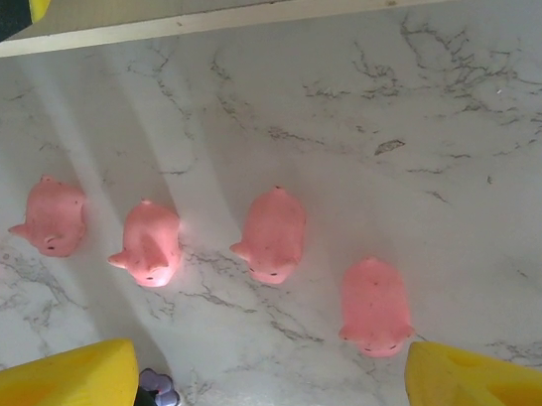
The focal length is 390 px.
1. From the camera, how far is the pink pigs near (x=275, y=234)? No need to be exact. Reply in plain English.
Roughly 19 centimeters.
2. The spot at pixel (x=448, y=127) and the spot at pixel (x=59, y=136): how much farther off is the second one? No need to be exact. Reply in plain English.
Estimated 6 centimeters.
3. I want to know how far the spot at pixel (x=223, y=303) is from the camera. No need to be exact. Reply in plain English.
That's 22 centimeters.
4. Could you estimate how far the spot at pixel (x=44, y=60) is from the camera? No need to be exact. Reply in plain English.
25 centimeters, roughly.
5. what's the real distance the spot at pixel (x=43, y=72) to the pink pigs near (x=275, y=234)
No need to be exact. Reply in plain English.
It's about 19 centimeters.
6. Is the spot at pixel (x=43, y=72) more in the foreground than the spot at pixel (x=303, y=102)? Reply YES or NO.
NO
7. Estimate how far the spot at pixel (x=44, y=60) lies from the spot at pixel (x=59, y=136) in the physical scene. No need to be exact. Reply in plain English.
That's roughly 5 centimeters.
8. How far back from the lens is the spot at pixel (x=140, y=123)? No need to be exact. Reply in plain English.
I'd say 23 centimeters.
